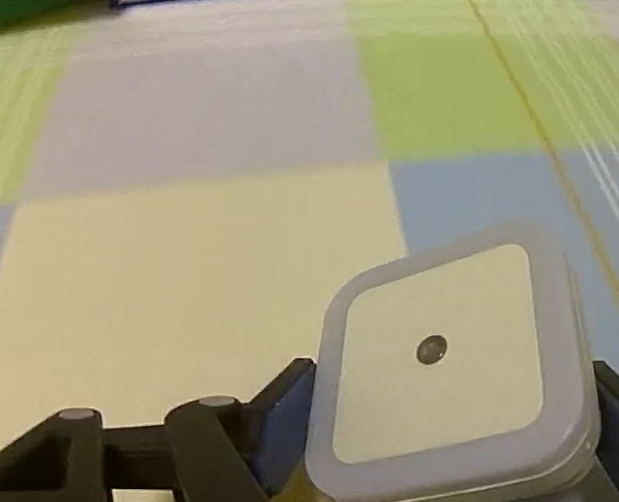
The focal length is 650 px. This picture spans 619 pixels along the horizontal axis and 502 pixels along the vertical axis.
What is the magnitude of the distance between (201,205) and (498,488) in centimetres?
15.3

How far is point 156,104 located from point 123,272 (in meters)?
0.091

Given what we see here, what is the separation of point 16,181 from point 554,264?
20.6cm

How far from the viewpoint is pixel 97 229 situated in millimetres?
224

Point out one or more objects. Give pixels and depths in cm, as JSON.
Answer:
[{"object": "white square night light", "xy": [454, 386], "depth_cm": 12.5}, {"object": "checked table", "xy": [199, 149], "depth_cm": 25.1}]

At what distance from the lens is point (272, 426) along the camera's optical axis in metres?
0.119

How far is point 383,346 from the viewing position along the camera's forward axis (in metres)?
0.144

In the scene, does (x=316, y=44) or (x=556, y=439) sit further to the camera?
(x=316, y=44)

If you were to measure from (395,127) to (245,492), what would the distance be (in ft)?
0.671

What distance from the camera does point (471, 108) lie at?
0.270 meters

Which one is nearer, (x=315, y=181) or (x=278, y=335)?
(x=278, y=335)

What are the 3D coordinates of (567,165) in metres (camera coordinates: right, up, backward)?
(0.104, 0.035, -0.246)

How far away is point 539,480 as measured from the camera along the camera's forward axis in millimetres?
110

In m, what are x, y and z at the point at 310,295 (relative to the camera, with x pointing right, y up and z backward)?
(0.000, -0.014, -0.206)

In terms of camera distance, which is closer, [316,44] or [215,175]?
[215,175]

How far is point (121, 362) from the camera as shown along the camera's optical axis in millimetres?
190

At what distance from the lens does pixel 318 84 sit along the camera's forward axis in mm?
280

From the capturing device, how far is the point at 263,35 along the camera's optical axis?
307mm
